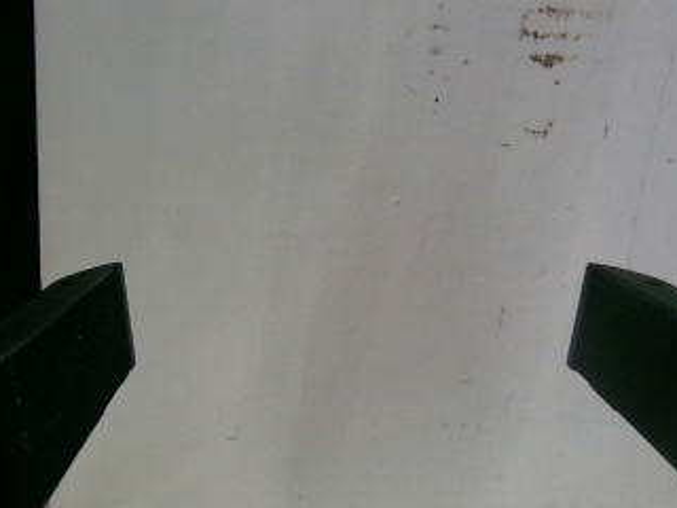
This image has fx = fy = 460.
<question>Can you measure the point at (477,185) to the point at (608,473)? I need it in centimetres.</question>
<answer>19.0 centimetres.</answer>
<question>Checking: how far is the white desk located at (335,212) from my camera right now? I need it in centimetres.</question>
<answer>22.8 centimetres.</answer>
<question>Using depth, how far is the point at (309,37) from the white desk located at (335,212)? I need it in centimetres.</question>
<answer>8.2 centimetres.</answer>
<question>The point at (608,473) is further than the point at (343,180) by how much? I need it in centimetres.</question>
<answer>5.3 centimetres.</answer>
